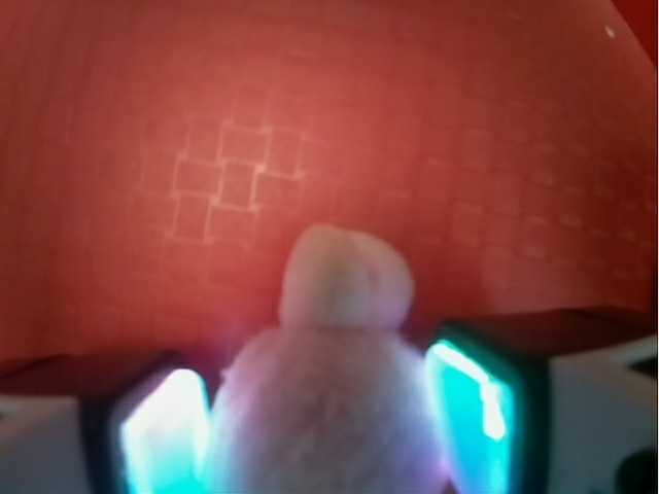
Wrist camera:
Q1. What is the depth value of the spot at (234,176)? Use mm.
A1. 79

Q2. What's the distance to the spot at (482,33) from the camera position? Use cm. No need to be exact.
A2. 8

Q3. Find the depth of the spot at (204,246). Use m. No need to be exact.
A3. 0.08

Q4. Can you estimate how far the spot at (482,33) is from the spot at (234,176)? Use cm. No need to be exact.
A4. 7

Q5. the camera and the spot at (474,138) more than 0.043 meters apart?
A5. Yes

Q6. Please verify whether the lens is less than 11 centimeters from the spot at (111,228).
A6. Yes

